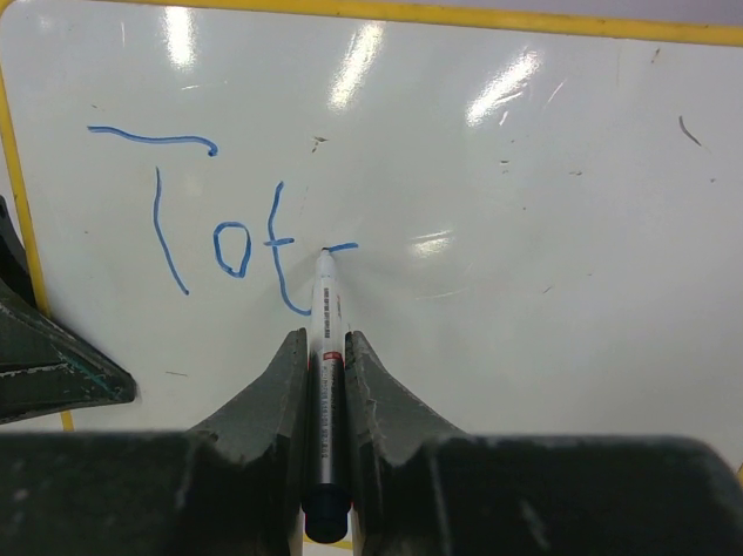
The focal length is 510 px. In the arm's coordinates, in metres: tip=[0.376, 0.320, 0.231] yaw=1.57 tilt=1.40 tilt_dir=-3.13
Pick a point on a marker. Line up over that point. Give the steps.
Marker: pixel (326, 475)
Spot straight below the gripper: (327, 340)
Error right in the image ≈ 0.001 m
Error up in the image ≈ -0.043 m
Image right, in the arm's axes = (cos(yaw), sin(yaw)) = (cos(1.57), sin(1.57)) = (0.001, 1.000)
Image up, in the arm's axes = (-sin(yaw), cos(yaw)) = (-1.000, 0.001)
Move = error right × image right + error up × image up = 0.001 × (0.001, 1.000) + (-0.043) × (-1.000, 0.001) = (0.043, 0.001) m
Goal = tip + move = (0.376, 0.320) + (0.043, 0.001) = (0.419, 0.321) m
Length of the move = √(0.043² + 0.001²) = 0.043 m
Lined up before moving (within 0.02 m)? 0.043 ≥ 0.02, so no
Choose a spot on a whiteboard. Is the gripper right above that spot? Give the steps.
Whiteboard: pixel (572, 182)
Spot straight below the gripper: (327, 340)
Error right in the image ≈ 0.097 m
Error up in the image ≈ 0.078 m
Image right, in the arm's axes = (cos(yaw), sin(yaw)) = (cos(1.57), sin(1.57)) = (0.001, 1.000)
Image up, in the arm's axes = (-sin(yaw), cos(yaw)) = (-1.000, 0.001)
Move = error right × image right + error up × image up = 0.097 × (0.001, 1.000) + 0.078 × (-1.000, 0.001) = (-0.078, 0.097) m
Goal = tip + move = (0.376, 0.320) + (-0.078, 0.097) = (0.298, 0.417) m
Length of the move = √((-0.078)² + 0.097²) = 0.124 m
Lined up (within 0.02 m)? 0.124 ≥ 0.02, so no
